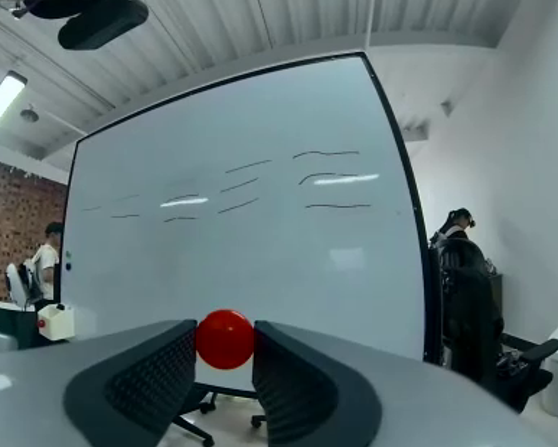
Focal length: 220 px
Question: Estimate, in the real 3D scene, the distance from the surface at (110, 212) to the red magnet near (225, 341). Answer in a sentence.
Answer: From the surface at (110, 212) to the red magnet near (225, 341) it is 66.8cm.

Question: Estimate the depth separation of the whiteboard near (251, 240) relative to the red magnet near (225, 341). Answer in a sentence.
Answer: The range offset of the whiteboard near (251, 240) beyond the red magnet near (225, 341) is 37.7cm.

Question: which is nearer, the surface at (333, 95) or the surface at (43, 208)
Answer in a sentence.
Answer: Looking at the surface at (333, 95) and the surface at (43, 208), the camera sits closer to the surface at (333, 95).

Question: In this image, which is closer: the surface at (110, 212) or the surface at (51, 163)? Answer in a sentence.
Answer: Of the surface at (110, 212) and the surface at (51, 163), the one in front from the camera's view is the surface at (110, 212).

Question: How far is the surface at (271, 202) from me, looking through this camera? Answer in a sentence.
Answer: Looking through the camera, the surface at (271, 202) is about 48.2cm away.

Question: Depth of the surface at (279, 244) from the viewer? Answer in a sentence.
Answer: The camera sees the surface at (279, 244) at a depth of 46.5cm.

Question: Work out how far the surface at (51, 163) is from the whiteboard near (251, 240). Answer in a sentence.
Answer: The estimated distance from the whiteboard near (251, 240) to the surface at (51, 163) is 350.0cm.

